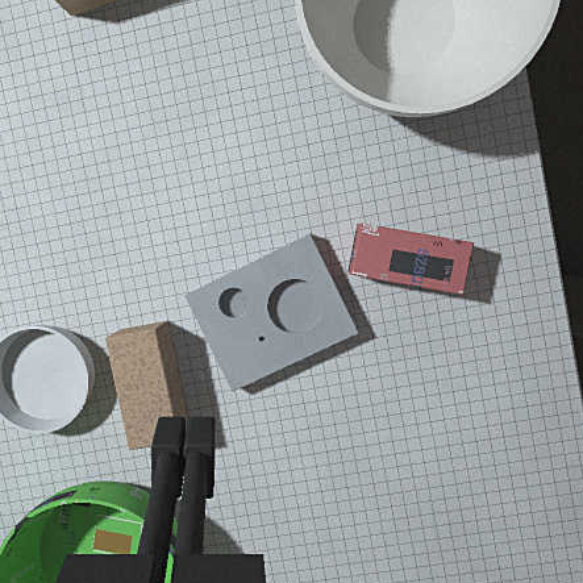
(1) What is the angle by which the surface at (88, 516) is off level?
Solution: 0°.
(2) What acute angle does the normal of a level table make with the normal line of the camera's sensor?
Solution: 5°.
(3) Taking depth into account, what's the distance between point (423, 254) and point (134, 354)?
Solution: 198 millimetres.
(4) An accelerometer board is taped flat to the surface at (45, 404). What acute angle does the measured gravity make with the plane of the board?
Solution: 90°.
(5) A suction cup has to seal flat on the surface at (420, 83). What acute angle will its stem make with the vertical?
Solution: 45°.
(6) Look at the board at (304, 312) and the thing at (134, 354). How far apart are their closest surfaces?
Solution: 22 millimetres.
